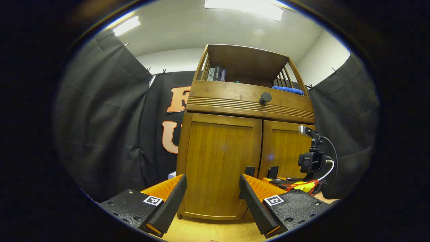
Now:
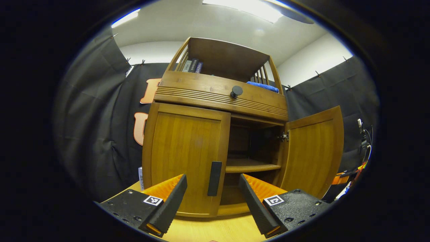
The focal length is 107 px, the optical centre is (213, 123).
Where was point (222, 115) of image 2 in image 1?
[254, 122]
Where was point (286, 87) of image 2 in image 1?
[308, 87]
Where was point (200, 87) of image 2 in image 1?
[230, 96]
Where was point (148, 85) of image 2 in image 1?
[173, 94]
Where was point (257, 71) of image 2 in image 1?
[279, 73]
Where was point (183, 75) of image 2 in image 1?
[212, 84]
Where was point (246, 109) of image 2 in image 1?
[275, 115]
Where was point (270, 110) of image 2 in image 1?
[298, 114]
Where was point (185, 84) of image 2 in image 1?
[215, 93]
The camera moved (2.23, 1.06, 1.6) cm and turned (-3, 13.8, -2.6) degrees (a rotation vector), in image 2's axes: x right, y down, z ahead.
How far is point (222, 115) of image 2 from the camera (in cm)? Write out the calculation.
Same point in image 1: (254, 122)
Lens distortion: small
With the camera's turn undone = (254, 122) rotated by (3, -13.8, 2.6) degrees = (227, 118)
Parallax in x = 227 − 222 = 5 px, too small to triangulate
Depth by eye ≈ 35.3 cm
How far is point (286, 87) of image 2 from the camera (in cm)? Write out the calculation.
Same point in image 1: (308, 87)
Lens distortion: too large to triangulate
Depth by eye ≈ 113.0 cm
